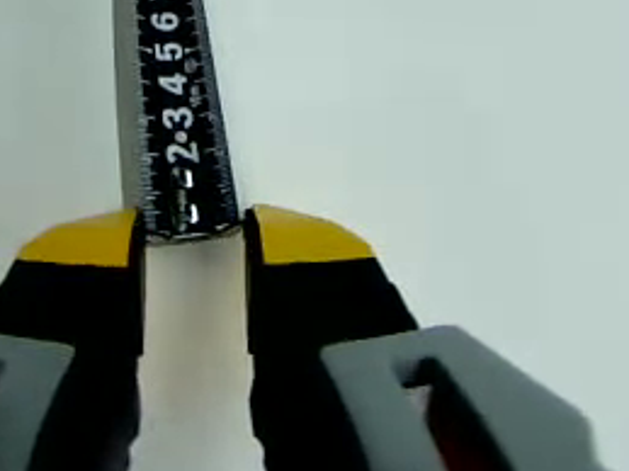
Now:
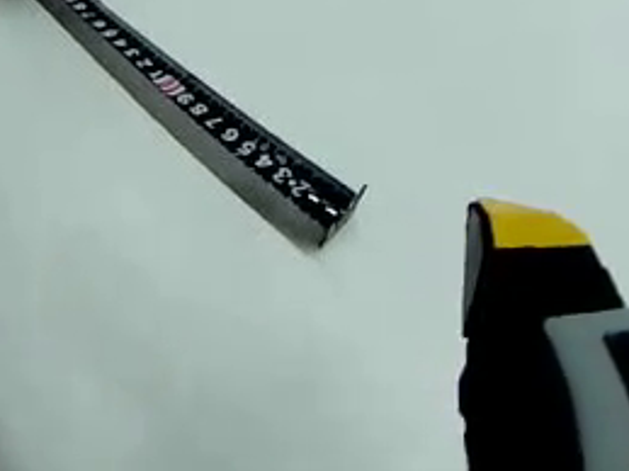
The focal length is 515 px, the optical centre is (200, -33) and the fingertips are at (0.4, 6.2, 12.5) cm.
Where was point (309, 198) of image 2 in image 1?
[183, 175]
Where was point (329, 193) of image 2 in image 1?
[209, 187]
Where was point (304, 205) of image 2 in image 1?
[168, 180]
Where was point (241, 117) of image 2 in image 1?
[196, 9]
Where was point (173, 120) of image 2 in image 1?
out of view
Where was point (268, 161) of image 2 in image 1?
[178, 87]
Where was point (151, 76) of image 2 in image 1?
out of view
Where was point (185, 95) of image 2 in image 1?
out of view
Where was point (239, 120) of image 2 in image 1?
[191, 10]
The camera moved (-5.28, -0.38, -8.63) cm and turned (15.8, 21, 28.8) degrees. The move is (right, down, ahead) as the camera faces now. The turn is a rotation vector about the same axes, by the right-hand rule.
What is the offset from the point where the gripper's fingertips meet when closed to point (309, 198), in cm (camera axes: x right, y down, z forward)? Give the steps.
Same point in image 1: (183, 175)
Lens distortion: large, but it mostly cancels out here
Corrected for the turn = (183, 175) rotated by (-15.8, -21, -28.8) degrees = (142, 406)
Disparity in y = 406 - 198 = 208 px
Pixels from centre = 406 - (-33) = 439 px
Depth = (focal length * move down - pixels from centre * move ahead) / disparity = (515 * (-0.38) - 439 * (-8.63)) / 208 = (-195.7 - (-3788.57)) / 208 = 3592.87 / 208 = 17.3 cm
Right of the camera ~ 4.0 cm
Down from the camera ~ 8.5 cm
From the fingertips = (right, down, depth) - fingertips = (4.0, 8.5, 17.3) - (0.4, 6.2, 12.5) = (3.6, 2.3, 4.8) cm
Between the fingers? no
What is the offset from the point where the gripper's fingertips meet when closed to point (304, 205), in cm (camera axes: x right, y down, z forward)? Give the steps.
Same point in image 1: (168, 180)
Lens distortion: large, but it mostly cancels out here
Corrected for the turn = (168, 180) rotated by (-15.8, -21, -28.8) degrees = (129, 426)
Disparity in y = 426 - 205 = 221 px
Pixels from centre = 426 - (-33) = 459 px
Depth = (focal length * move down - pixels from centre * move ahead) / disparity = (515 * (-0.38) - 459 * (-8.63)) / 221 = (-195.7 - (-3961.17)) / 221 = 3765.47 / 221 = 17.0 cm
Right of the camera ~ 3.8 cm
Down from the camera ~ 8.6 cm
From the fingertips = (right, down, depth) - fingertips = (3.8, 8.6, 17.0) - (0.4, 6.2, 12.5) = (3.4, 2.4, 4.5) cm
Between the fingers? no
